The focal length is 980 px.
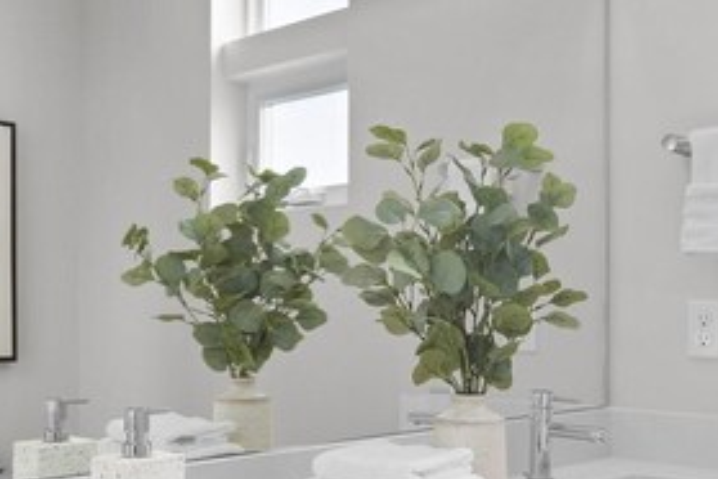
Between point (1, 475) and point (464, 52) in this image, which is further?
point (464, 52)

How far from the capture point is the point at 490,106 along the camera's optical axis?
1.99 metres

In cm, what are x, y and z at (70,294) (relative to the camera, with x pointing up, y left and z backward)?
(-7, 35, -120)

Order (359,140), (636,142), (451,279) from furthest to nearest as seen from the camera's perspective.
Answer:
(636,142) > (359,140) > (451,279)

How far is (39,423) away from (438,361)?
1.82ft

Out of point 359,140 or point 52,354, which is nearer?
point 52,354

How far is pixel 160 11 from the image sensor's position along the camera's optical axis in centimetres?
135

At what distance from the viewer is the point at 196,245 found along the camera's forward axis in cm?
135

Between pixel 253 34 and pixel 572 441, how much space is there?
1061 millimetres

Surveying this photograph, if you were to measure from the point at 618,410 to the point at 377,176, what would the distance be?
32.3 inches

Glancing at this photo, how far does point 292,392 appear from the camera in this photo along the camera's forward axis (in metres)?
1.47

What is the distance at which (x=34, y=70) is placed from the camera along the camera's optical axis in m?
1.19

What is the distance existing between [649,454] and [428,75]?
903mm

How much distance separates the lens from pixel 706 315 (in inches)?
76.2

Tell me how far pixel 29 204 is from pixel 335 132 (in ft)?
1.89

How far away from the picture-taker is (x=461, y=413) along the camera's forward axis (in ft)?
4.62

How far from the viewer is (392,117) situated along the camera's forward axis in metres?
1.74

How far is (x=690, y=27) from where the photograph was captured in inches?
78.6

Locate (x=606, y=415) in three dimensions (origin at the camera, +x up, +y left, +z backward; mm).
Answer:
(-378, -529, -2063)

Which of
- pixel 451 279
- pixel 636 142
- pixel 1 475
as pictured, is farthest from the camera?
pixel 636 142

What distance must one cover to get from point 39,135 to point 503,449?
0.75 meters

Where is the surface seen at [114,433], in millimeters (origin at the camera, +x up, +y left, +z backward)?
(-244, 305, -1223)
